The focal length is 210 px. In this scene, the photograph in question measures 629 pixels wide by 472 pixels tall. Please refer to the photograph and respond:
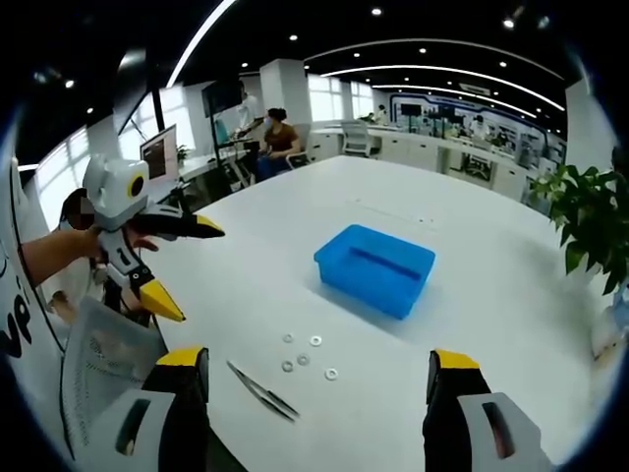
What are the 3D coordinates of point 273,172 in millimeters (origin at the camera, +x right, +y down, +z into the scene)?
(-447, -798, 2020)

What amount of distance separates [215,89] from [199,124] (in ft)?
9.083

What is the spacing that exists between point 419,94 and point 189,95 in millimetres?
5690

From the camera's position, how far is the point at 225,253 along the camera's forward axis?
0.444 metres

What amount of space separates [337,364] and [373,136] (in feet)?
9.416

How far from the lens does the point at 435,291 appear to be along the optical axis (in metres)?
0.304

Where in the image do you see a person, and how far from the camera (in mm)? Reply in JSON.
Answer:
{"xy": [276, 139], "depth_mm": 1945}

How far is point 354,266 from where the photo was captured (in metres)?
0.367

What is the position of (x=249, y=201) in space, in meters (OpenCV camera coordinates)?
(-0.235, -0.168, 0.683)

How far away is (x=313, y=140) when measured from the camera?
10.108 ft

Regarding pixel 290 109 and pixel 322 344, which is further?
pixel 290 109

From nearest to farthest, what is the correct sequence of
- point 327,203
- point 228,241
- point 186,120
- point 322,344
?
point 322,344 < point 228,241 < point 327,203 < point 186,120

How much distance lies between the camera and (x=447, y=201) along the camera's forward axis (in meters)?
0.579

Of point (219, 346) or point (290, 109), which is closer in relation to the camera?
point (219, 346)

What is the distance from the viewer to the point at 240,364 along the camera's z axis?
0.235 m

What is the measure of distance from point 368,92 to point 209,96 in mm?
5173

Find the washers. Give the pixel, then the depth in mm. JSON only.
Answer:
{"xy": [304, 355], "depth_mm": 245}

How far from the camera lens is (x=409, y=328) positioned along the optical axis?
0.849 feet

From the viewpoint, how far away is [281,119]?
1.758 m
